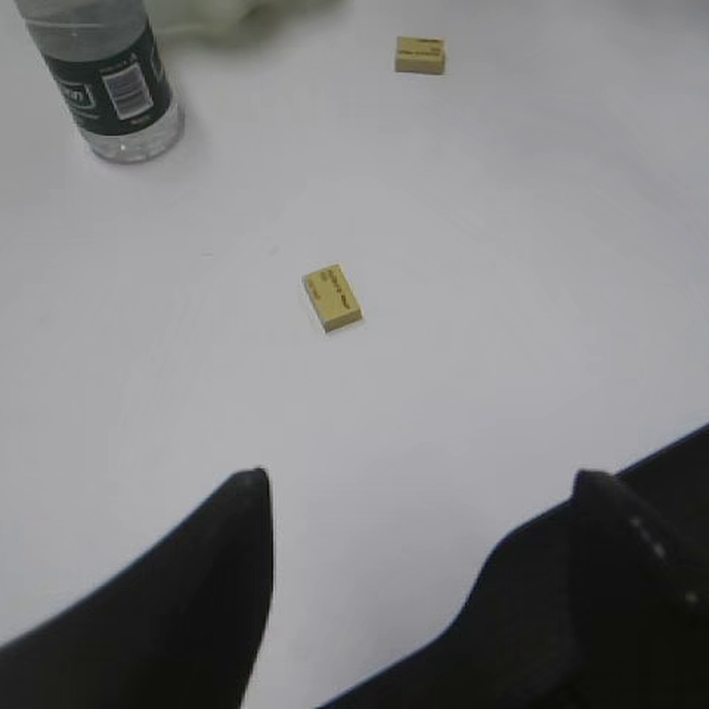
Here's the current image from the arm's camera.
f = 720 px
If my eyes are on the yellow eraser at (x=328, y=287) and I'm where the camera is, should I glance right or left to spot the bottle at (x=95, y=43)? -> left
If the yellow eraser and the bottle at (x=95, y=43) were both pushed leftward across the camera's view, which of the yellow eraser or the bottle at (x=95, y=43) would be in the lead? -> the bottle
